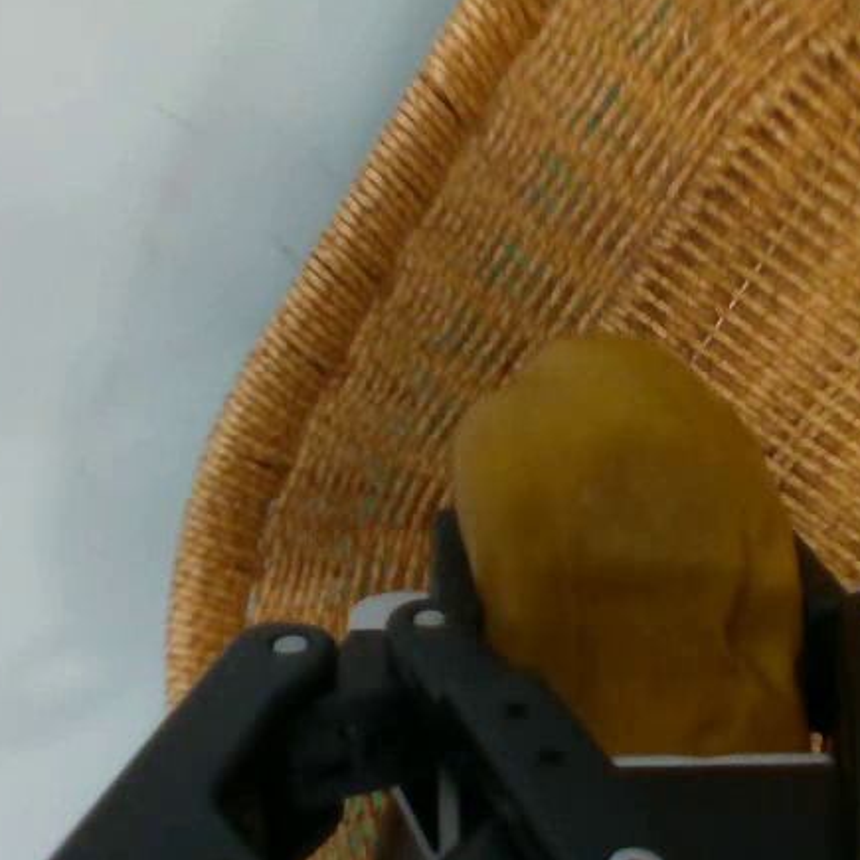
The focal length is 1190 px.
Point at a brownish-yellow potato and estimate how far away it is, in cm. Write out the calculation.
Pixel: (631, 534)
Edges: (476, 579), (792, 526)
Span in the image = sqrt((792 - 476)^2 + (579 - 526)^2) = 320 px
Physical span ≈ 4.4 cm
Distance from the camera = focal length * physical span / span in the image = 1190 * 4.4 / 320 = 16.4 cm
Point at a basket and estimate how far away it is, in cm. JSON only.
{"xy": [374, 354], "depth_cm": 28.8}
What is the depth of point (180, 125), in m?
0.369
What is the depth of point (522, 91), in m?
0.274
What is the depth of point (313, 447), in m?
0.288
